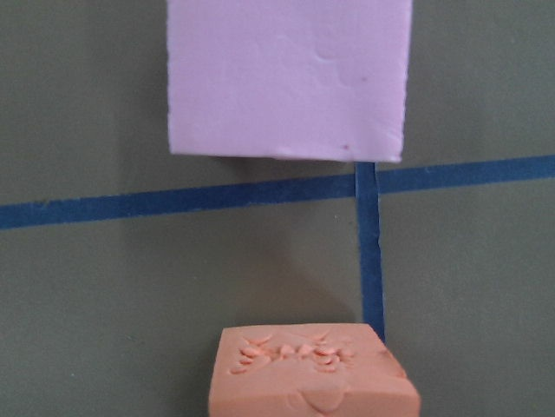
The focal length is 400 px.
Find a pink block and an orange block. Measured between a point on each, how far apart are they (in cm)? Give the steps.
Pink block: pixel (288, 78), depth ≈ 10.3 cm
Orange block: pixel (312, 369), depth ≈ 12.6 cm
Offset across the image ≈ 8.4 cm
Depth offset = 12.6 - 10.3 = 2.3 cm
Straight-line distance = √(offset across the image² + depth offset²) = √(8.4² + 2.3²) = 8.7 cm
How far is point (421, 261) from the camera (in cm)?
17.5
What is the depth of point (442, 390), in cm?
18.5
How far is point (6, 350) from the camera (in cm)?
17.1
